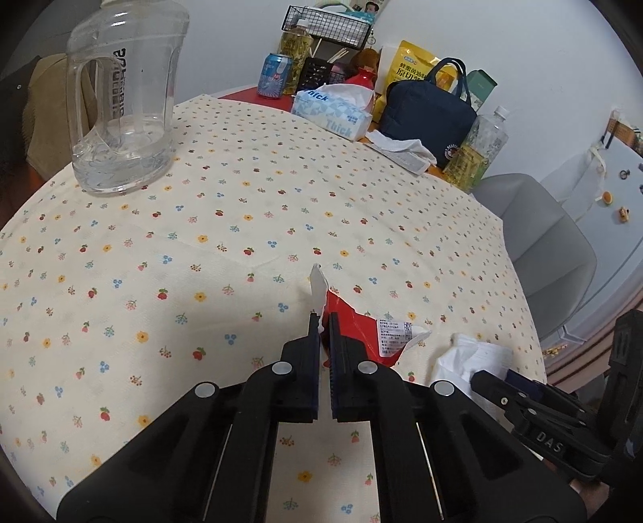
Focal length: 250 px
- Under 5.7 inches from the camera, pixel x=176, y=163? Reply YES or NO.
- NO.
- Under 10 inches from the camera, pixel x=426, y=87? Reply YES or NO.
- NO.
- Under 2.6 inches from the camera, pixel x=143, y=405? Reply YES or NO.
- NO.
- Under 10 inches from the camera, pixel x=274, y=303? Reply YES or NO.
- YES.
